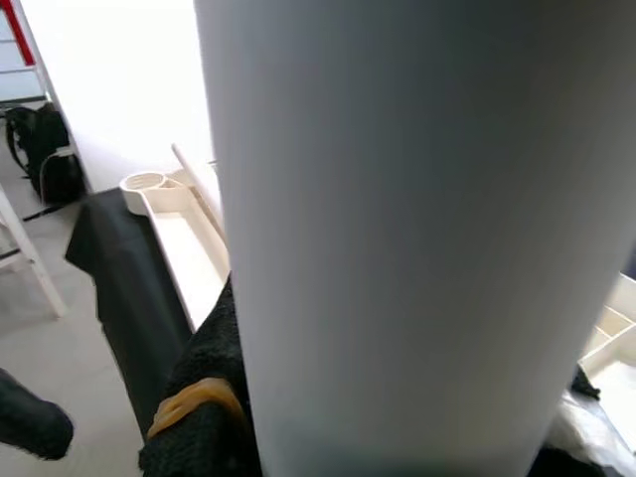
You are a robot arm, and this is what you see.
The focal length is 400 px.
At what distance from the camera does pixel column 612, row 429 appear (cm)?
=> Approx. 6.1 centimetres
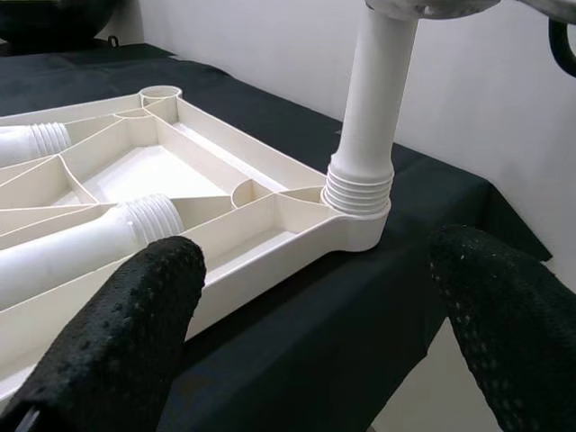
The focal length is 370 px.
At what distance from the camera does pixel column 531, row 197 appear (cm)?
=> Approx. 38.0 centimetres
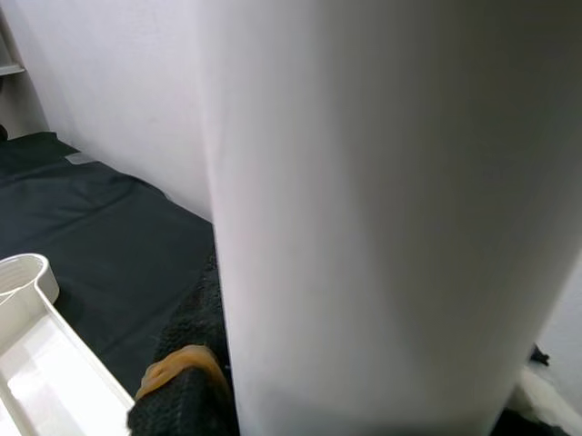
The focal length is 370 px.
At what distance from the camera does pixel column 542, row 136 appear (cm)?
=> Approx. 4.1 centimetres
